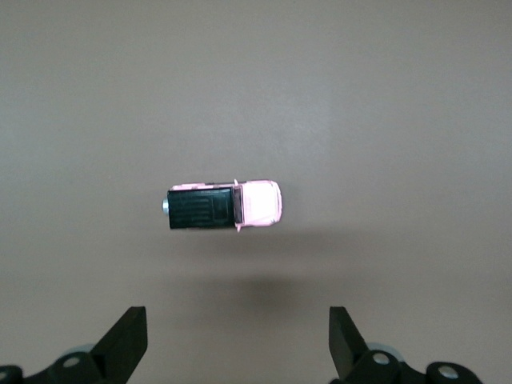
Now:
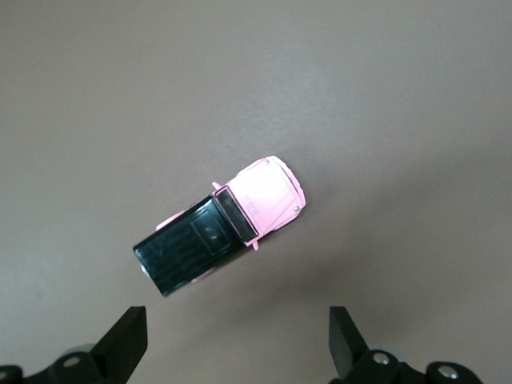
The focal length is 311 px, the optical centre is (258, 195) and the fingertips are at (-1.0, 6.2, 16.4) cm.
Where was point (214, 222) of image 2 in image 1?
[225, 203]
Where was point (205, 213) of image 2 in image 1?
[223, 195]
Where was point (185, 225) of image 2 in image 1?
[207, 195]
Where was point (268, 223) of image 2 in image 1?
[252, 219]
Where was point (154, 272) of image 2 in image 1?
[173, 212]
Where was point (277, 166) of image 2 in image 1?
[275, 190]
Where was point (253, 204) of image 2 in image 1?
[250, 204]
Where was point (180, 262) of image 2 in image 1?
[192, 215]
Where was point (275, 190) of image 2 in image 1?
[267, 203]
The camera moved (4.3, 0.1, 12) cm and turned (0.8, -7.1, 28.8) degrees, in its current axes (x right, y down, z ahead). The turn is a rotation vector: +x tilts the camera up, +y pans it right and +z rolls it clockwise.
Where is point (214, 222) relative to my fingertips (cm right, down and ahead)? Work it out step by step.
Match in image 1: (225, 203)
Lens distortion: small
Without the rotation = (225, 203) rotated by (-0.8, 7.1, -28.8) degrees = (271, 213)
Disparity in x = 271 − 214 = 57 px
Pixels from centre = 271 − 258 = 13 px
Depth = (focal length × move right − pixels from centre × move ahead) ÷ disparity = (311 × 4.3 − 13 × 12) ÷ 57 = (1337.3 − 156) ÷ 57 = 1181.3 ÷ 57 = 20.7 cm
Right of the camera = (x − centre x) × depth ÷ focal length = (214 − 258) × 20.7 ÷ 311 = -2.9 cm
Down from the camera = (y − centre y) × depth ÷ focal length = (222 − 195) × 20.7 ÷ 311 = 1.8 cm
Offset = (right, down, depth) − fingertips = (-2.9, 1.8, 20.7) − (-1.0, 6.2, 16.4) = (-1.9, -4.4, 4.3) cm
Is that point where the fingertips would close? no
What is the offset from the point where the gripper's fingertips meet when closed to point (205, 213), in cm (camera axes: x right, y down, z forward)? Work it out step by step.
Match in image 1: (223, 195)
Lens distortion: small
Without the rotation = (223, 195) rotated by (-0.8, 7.1, -28.8) degrees = (265, 206)
Disparity in x = 265 − 205 = 60 px
Pixels from centre = 265 − 258 = 7 px
Depth = (focal length × move right − pixels from centre × move ahead) ÷ disparity = (311 × 4.3 − 7 × 12) ÷ 60 = (1337.3 − 84) ÷ 60 = 1253.3 ÷ 60 = 20.9 cm
Right of the camera = (x − centre x) × depth ÷ focal length = (205 − 258) × 20.9 ÷ 311 = -3.6 cm
Down from the camera = (y − centre y) × depth ÷ focal length = (213 − 195) × 20.9 ÷ 311 = 1.2 cm
Offset = (right, down, depth) − fingertips = (-3.6, 1.2, 20.9) − (-1.0, 6.2, 16.4) = (-2.6, -5.0, 4.5) cm
Is that point where the fingertips would close? no
